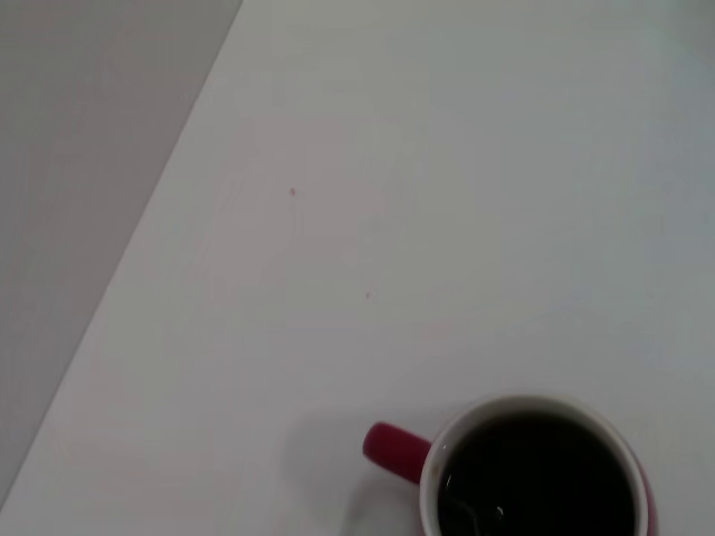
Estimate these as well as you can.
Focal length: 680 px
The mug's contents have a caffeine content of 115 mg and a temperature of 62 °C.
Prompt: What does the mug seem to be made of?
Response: It seems to be made of glazed ceramic.

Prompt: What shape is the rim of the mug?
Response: The rim of the mug is round.

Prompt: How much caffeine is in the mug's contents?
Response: 115 mg

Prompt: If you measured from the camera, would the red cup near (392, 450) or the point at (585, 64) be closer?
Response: red cup near (392, 450)

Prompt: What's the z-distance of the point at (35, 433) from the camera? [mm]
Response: 427

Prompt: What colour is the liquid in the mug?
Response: Very dark, almost black

